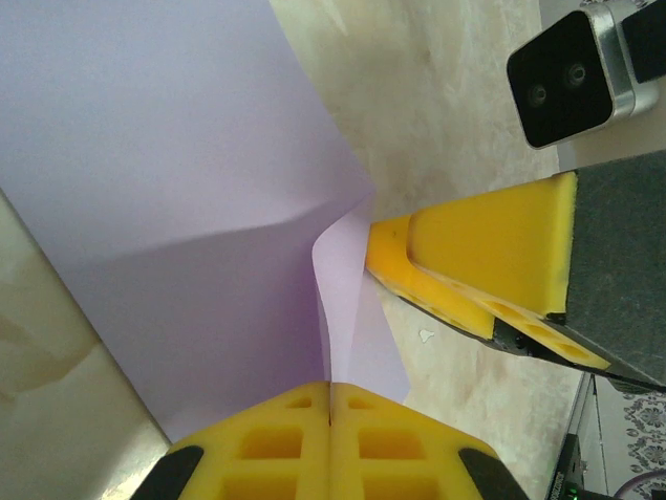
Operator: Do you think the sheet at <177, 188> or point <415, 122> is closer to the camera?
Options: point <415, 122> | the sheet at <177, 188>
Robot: the sheet at <177, 188>
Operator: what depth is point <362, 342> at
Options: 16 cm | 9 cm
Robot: 16 cm
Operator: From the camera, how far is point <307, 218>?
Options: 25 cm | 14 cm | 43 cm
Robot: 14 cm
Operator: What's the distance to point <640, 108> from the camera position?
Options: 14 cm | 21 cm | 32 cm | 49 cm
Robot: 14 cm
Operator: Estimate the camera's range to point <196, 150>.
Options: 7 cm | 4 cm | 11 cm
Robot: 11 cm
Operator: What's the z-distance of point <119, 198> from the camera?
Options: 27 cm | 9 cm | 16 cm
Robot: 9 cm
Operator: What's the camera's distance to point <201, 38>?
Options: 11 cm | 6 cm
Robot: 11 cm
